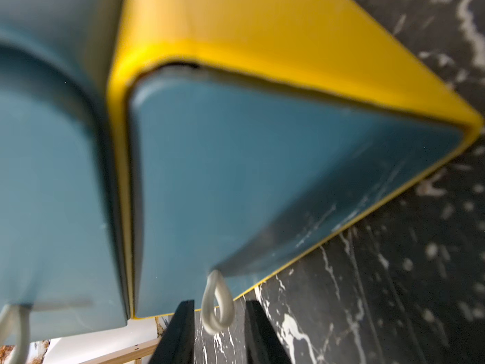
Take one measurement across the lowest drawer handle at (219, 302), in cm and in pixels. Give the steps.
Actual span ≈ 1.2 cm
Opposite edges: (202, 302), (233, 302)
Apparent span = 233 - 202 = 31 px
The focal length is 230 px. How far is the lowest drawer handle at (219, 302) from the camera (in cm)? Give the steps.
Distance = focal length × actual span / apparent span = 230 × 1.2 / 31 = 8.9 cm
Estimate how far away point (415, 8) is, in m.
0.068
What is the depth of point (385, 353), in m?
0.072
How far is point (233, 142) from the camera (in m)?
0.045
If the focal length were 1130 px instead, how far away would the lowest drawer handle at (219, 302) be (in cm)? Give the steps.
Distance = focal length × actual span / apparent span = 1130 × 1.2 / 31 = 43.7 cm
